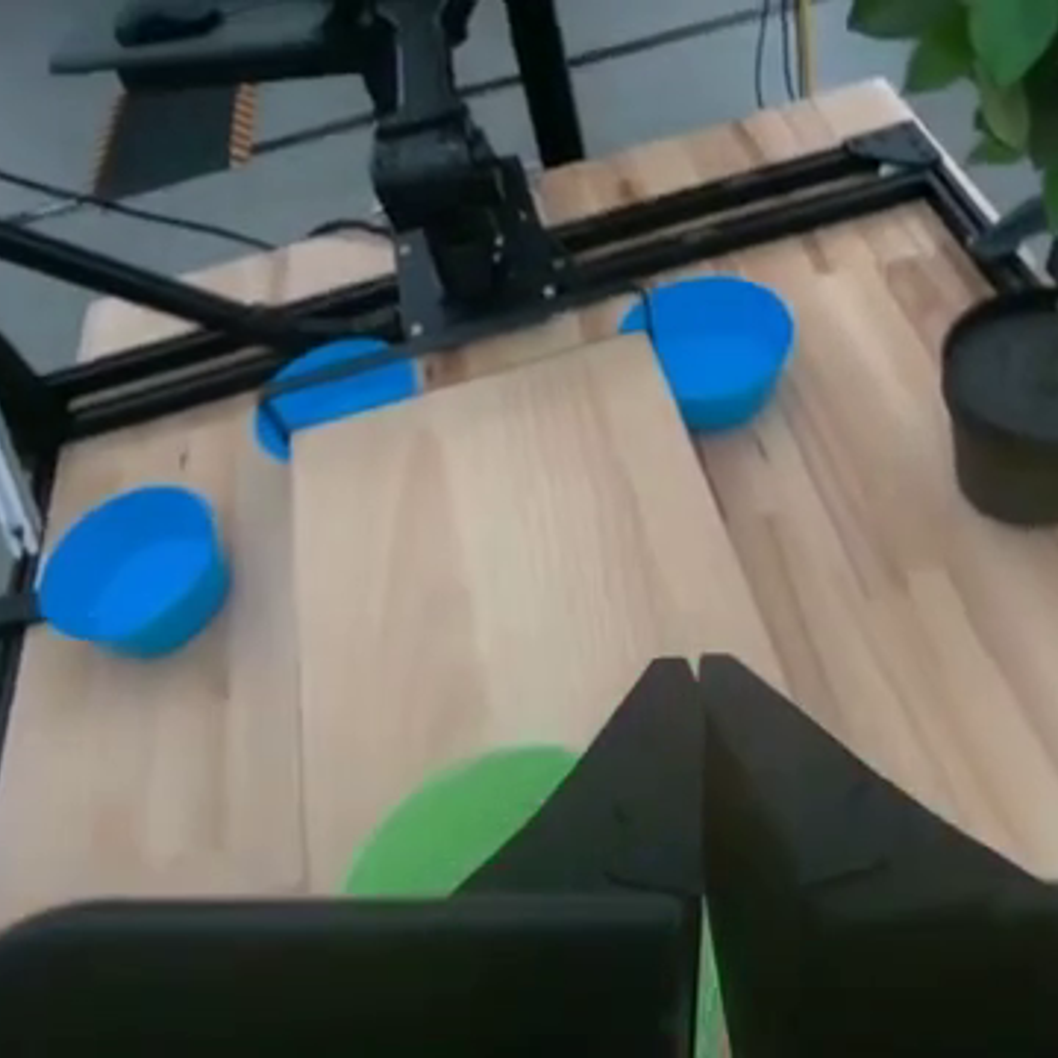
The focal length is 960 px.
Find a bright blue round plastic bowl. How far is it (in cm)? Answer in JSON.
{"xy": [130, 589], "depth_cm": 64.3}
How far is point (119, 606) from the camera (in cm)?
63.4
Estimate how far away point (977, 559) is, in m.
0.554
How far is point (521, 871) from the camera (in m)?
0.060
